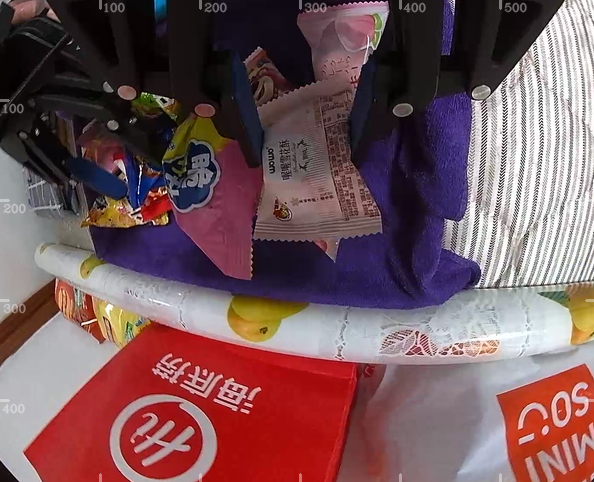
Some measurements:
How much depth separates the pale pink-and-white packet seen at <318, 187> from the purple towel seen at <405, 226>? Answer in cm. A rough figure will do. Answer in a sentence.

From the camera, the purple towel seen at <405, 226> is more distant than the pale pink-and-white packet seen at <318, 187> by 5 cm.

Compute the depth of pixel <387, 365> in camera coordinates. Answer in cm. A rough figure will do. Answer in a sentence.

From the lens, pixel <387, 365> is about 20 cm away.

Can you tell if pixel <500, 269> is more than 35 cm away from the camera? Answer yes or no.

no

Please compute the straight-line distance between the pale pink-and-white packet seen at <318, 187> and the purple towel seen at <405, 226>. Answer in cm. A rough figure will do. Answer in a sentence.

The distance of the pale pink-and-white packet seen at <318, 187> from the purple towel seen at <405, 226> is about 7 cm.

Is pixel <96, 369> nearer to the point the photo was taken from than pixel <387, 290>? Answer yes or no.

no

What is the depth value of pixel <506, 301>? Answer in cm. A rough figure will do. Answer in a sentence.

Measured from the camera, pixel <506, 301> is 13 cm away.

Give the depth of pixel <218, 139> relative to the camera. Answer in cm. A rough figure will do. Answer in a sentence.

Looking through the camera, pixel <218, 139> is about 12 cm away.

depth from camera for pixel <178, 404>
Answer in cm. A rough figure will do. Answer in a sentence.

Along the camera's viewing axis, pixel <178, 404> is 16 cm out.

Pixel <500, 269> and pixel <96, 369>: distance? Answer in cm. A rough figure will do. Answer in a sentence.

The vector from pixel <500, 269> to pixel <96, 369> has a length of 55 cm.

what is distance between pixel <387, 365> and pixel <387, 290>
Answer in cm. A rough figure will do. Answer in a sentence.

Measured in 3D, the distance from pixel <387, 365> to pixel <387, 290> is 9 cm.

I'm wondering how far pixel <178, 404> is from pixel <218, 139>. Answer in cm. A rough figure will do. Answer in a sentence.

Measured point to point, pixel <218, 139> and pixel <178, 404> are 18 cm apart.

